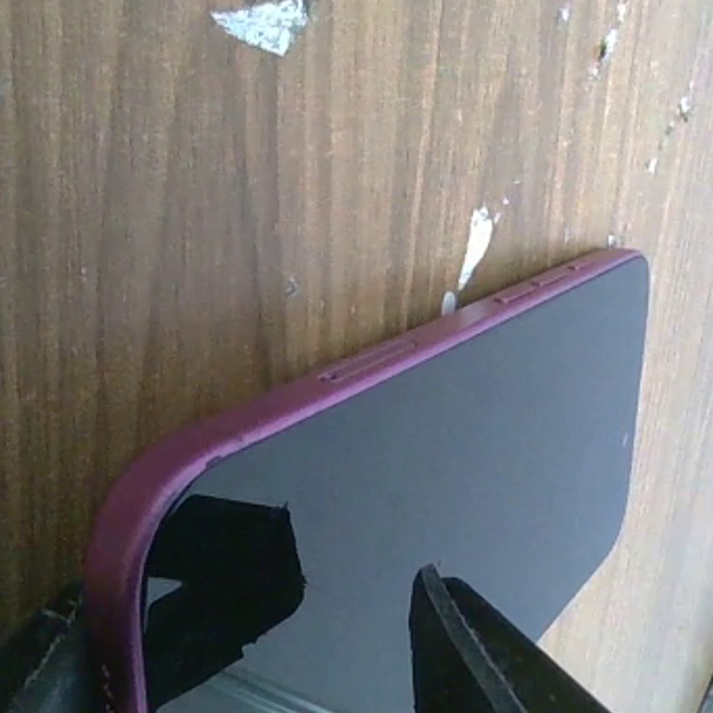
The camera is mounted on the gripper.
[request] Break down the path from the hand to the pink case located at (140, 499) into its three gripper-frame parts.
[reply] Approximately 1.3cm to the left, 1.9cm up and 0.1cm back.
